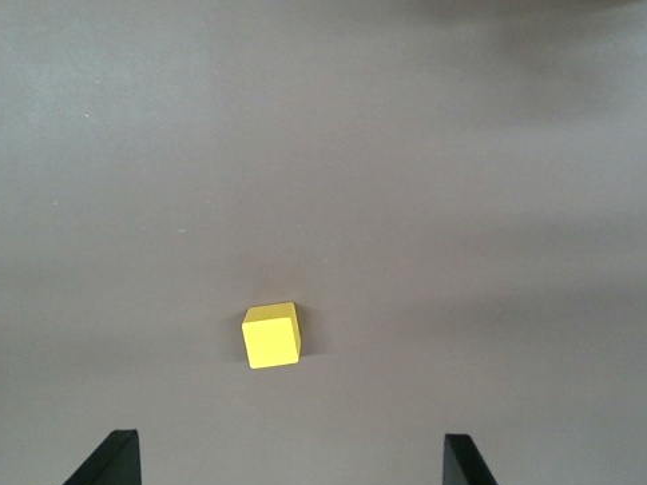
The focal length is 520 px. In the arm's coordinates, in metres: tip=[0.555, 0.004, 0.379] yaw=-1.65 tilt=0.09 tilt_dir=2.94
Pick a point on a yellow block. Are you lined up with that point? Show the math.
Yellow block: at (272, 336)
Where the gripper would land: (320, 239)
Offset right in the image: about -0.047 m
Offset up in the image: about -0.083 m
Image right, in the arm's axes = (cos(yaw), sin(yaw)) = (cos(-1.65), sin(-1.65)) = (-0.079, -0.997)
Image up, in the arm's axes = (-sin(yaw), cos(yaw)) = (0.997, -0.079)
Move = offset right * image right + offset up * image up = -0.047 * (-0.079, -0.997) + (-0.083) * (0.997, -0.079) = (-0.079, 0.053) m
New position = tip + move = (0.555, 0.004) + (-0.079, 0.053) = (0.476, 0.057) m
Length of the move = sqrt((-0.079)^2 + 0.053^2) = 0.095 m
Lined up (within 0.02 m)? 0.095 >= 0.02, so no
